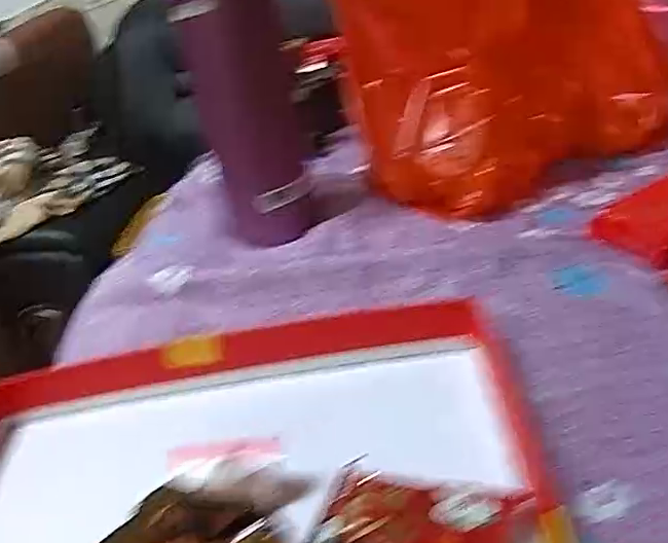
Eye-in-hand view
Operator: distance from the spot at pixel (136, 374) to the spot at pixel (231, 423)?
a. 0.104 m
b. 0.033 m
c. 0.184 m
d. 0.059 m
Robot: d
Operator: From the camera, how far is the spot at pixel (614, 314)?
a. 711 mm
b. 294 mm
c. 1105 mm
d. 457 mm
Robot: b
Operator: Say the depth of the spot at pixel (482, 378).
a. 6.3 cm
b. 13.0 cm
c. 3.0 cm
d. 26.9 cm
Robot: d
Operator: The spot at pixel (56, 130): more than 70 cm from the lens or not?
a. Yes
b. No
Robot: a
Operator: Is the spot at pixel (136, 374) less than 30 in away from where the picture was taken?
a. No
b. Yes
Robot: b
